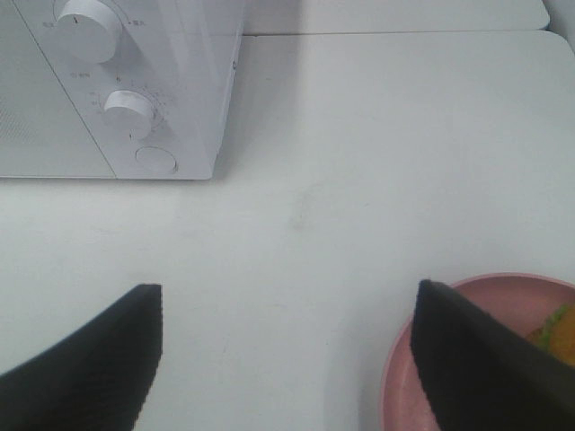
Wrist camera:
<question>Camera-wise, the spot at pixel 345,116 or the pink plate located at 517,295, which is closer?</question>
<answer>pink plate located at 517,295</answer>
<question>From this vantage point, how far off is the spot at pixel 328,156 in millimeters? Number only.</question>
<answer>452</answer>
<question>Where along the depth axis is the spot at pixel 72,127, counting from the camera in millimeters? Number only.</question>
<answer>375</answer>
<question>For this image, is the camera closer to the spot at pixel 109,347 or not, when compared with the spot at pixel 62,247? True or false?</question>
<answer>true</answer>
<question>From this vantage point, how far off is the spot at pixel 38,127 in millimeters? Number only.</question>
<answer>376</answer>
